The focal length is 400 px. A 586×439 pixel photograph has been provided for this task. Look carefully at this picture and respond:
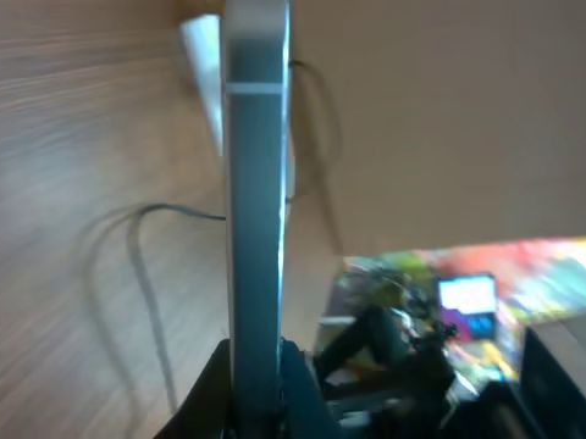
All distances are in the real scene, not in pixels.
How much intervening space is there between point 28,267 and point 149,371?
14.4 cm

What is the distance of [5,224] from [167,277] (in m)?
0.158

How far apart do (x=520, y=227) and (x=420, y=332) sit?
1.401 m

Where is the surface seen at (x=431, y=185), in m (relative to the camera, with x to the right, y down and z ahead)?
(0.285, -0.069, 0.840)

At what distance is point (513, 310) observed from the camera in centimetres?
222.7

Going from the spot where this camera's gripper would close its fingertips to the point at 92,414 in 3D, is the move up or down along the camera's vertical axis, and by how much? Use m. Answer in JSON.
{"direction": "down", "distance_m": 0.107}

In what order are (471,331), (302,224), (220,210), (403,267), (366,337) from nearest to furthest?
1. (220,210)
2. (302,224)
3. (366,337)
4. (471,331)
5. (403,267)

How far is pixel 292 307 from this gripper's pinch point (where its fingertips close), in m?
0.567

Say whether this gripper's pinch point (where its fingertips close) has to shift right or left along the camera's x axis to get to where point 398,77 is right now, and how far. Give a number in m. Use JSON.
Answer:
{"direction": "right", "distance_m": 0.208}

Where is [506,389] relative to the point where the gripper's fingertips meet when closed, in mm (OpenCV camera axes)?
(99, 39, 80)

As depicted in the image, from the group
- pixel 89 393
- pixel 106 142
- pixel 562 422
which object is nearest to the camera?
pixel 562 422

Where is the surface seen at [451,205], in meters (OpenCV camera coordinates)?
(0.327, -0.029, 0.847)

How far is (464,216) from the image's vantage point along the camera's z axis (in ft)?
2.783

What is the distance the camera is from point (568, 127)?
0.735 meters

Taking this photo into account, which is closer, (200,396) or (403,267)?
(200,396)

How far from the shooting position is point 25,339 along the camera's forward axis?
23.4cm

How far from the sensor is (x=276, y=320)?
0.205 feet

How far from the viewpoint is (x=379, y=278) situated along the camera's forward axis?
2372 millimetres

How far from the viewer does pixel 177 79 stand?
412 millimetres

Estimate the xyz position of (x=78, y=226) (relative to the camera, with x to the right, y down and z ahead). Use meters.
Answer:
(-0.157, 0.005, 0.279)

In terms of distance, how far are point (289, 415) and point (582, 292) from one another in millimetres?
2542

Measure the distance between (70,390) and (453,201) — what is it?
2.533ft

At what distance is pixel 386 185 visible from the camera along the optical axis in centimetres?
86.7

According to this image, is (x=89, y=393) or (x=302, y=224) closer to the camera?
(x=89, y=393)

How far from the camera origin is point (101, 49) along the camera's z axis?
1.037ft

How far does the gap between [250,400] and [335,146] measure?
2.698 feet

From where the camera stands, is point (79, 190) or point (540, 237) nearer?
point (79, 190)
